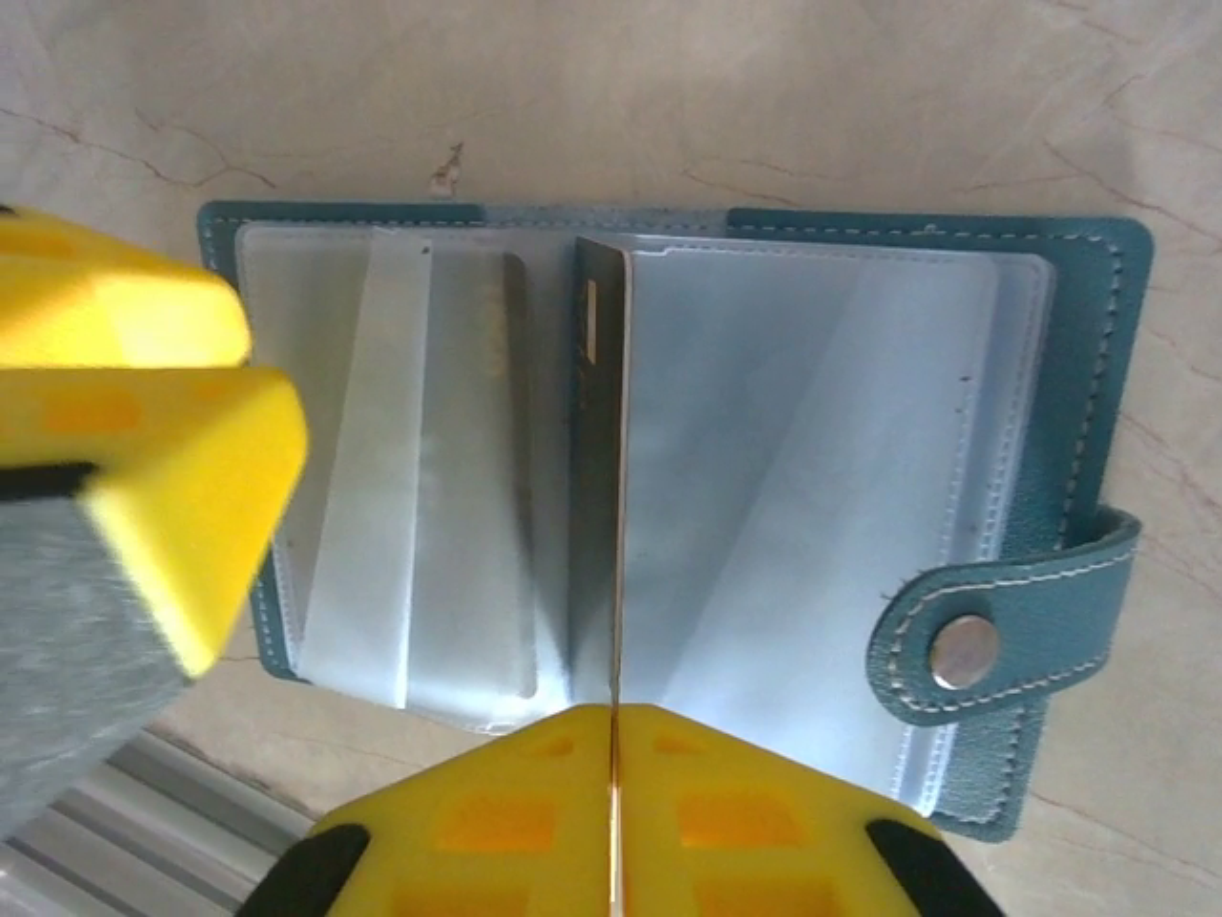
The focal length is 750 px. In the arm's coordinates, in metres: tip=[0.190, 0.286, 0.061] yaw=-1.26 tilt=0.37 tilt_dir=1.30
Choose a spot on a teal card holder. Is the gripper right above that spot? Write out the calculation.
Teal card holder: at (1070, 346)
Spot straight below the gripper: (683, 608)
Gap right in the image ≈ 0.055 m
Gap up in the image ≈ 0.044 m
Image right, in the arm's axes = (cos(yaw), sin(yaw)) = (cos(-1.26), sin(-1.26)) = (0.306, -0.952)
Image up, in the arm's axes = (-sin(yaw), cos(yaw)) = (0.952, 0.306)
Move = gap right × image right + gap up × image up = 0.055 × (0.306, -0.952) + 0.044 × (0.952, 0.306) = (0.059, -0.039) m
Target = tip + move = (0.190, 0.286) + (0.059, -0.039) = (0.249, 0.247) m
Length of the move = √(0.059² + (-0.039)²) = 0.071 m
Lined up (within 0.02 m)? 0.071 ≥ 0.02, so no
